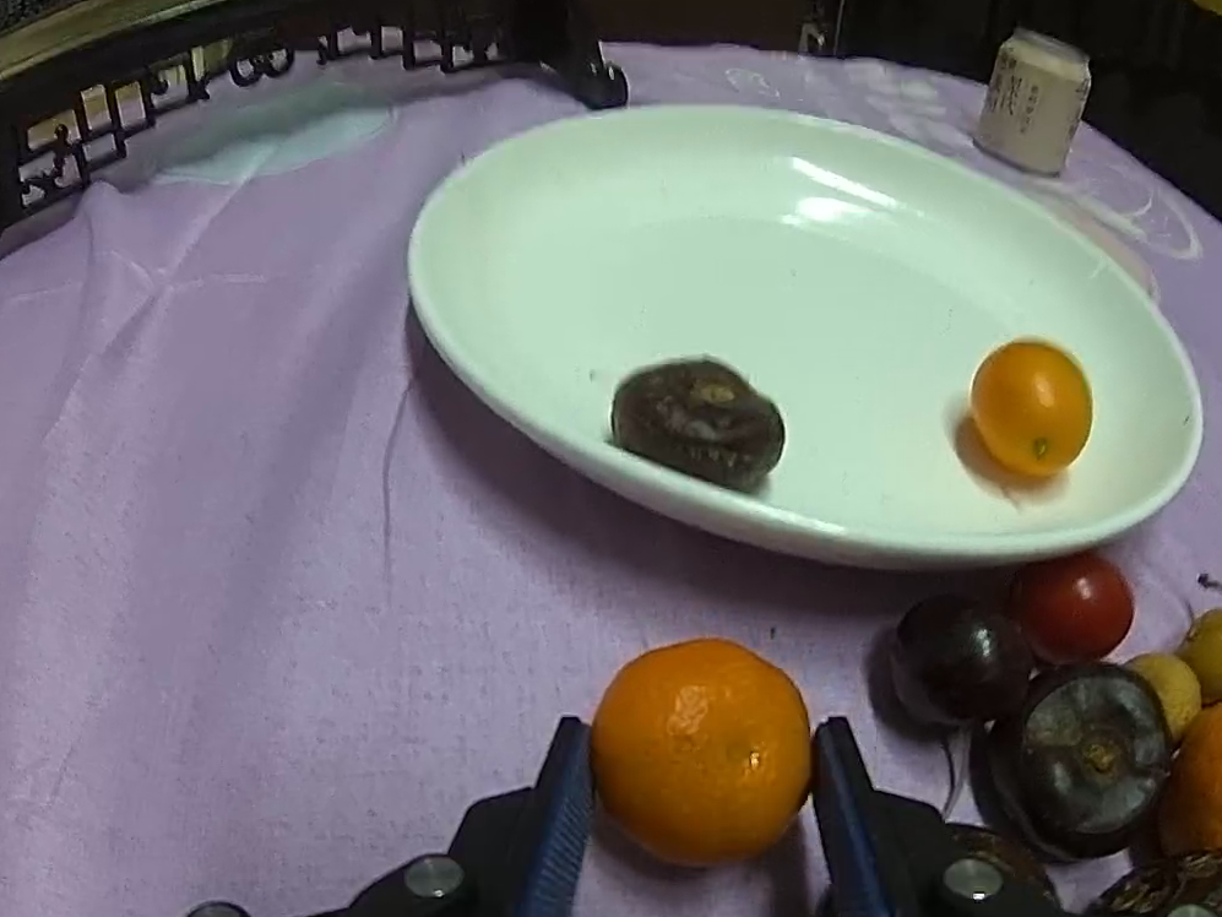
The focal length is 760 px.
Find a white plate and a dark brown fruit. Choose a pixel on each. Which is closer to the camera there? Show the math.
White plate: pixel (832, 260), depth ≈ 26.8 cm
Dark brown fruit: pixel (689, 416), depth ≈ 16.2 cm
Compare the depths: 16.2 < 26.8
Answer: dark brown fruit
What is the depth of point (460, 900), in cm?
7.3
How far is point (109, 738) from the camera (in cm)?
12.1
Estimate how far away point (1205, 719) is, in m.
0.132
